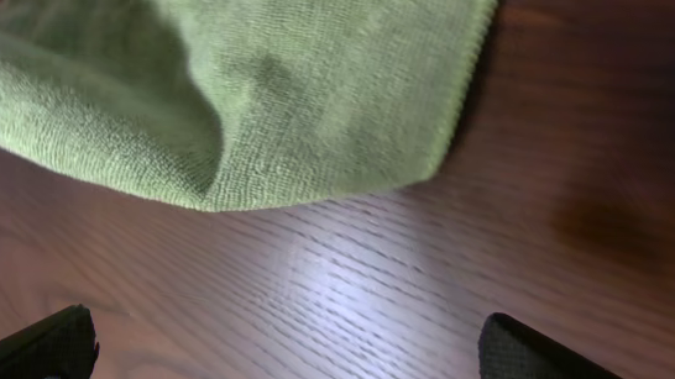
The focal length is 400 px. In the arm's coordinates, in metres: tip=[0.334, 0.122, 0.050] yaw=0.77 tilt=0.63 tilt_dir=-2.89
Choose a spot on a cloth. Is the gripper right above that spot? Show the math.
Cloth: at (215, 93)
Where the gripper would land: (376, 271)
Offset right in the image ~ -0.065 m
Offset up in the image ~ 0.068 m
Image right, in the arm's axes = (cos(yaw), sin(yaw)) = (cos(0.77), sin(0.77)) = (0.718, 0.696)
Image up, in the arm's axes = (-sin(yaw), cos(yaw)) = (-0.696, 0.718)
Move = offset right * image right + offset up * image up = -0.065 * (0.718, 0.696) + 0.068 * (-0.696, 0.718) = (-0.094, 0.004) m
Goal = tip + move = (0.334, 0.122) + (-0.094, 0.004) = (0.240, 0.126) m
Distance to move = sqrt((-0.094)**2 + 0.004**2) = 0.094 m
Lined up (within 0.02 m)? 0.094 >= 0.02, so no
